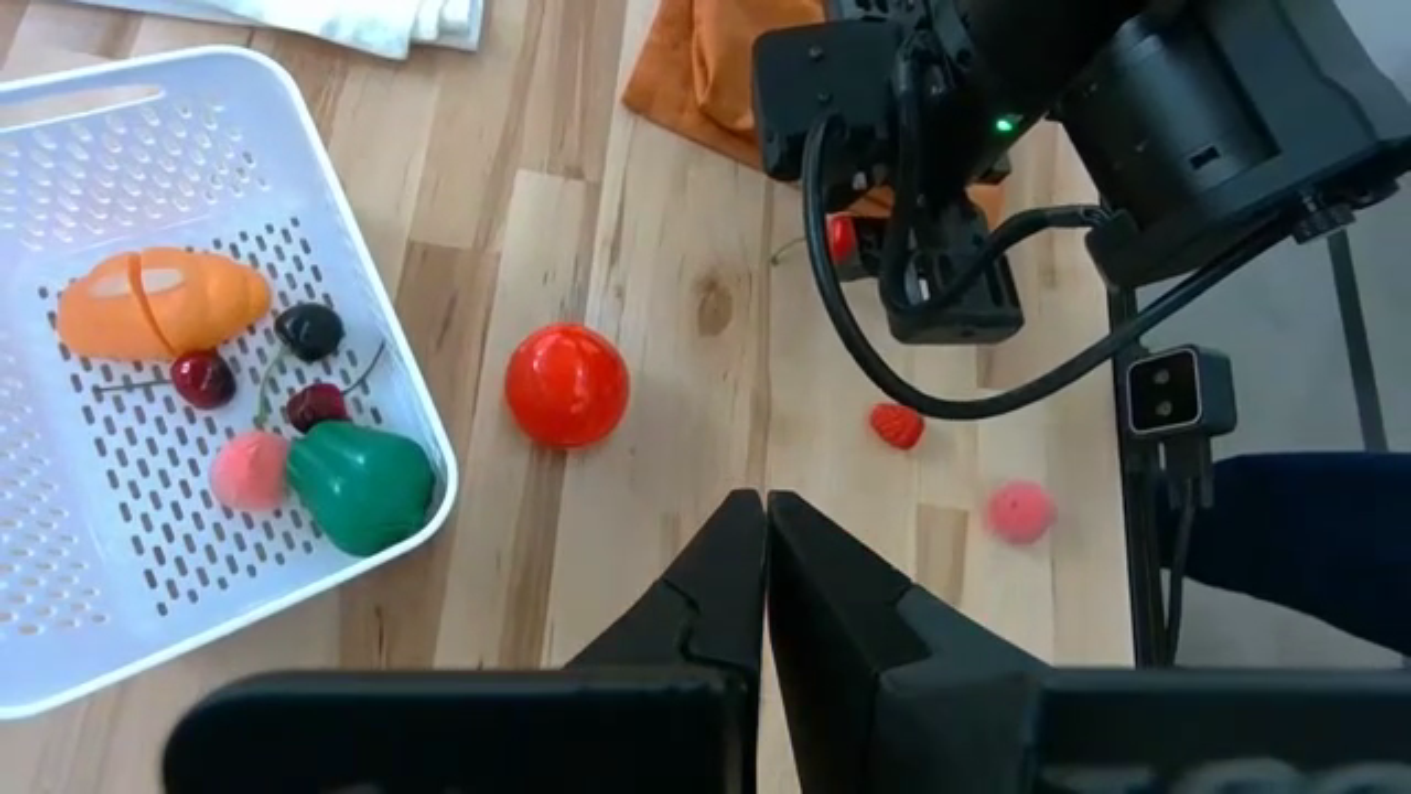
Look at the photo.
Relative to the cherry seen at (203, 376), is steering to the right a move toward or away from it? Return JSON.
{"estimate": "away from"}
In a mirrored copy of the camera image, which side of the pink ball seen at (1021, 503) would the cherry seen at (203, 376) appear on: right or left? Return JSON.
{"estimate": "right"}
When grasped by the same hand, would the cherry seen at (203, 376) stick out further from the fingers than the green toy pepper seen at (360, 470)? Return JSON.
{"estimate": "no"}
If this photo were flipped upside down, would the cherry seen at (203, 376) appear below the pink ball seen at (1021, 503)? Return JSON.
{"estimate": "yes"}
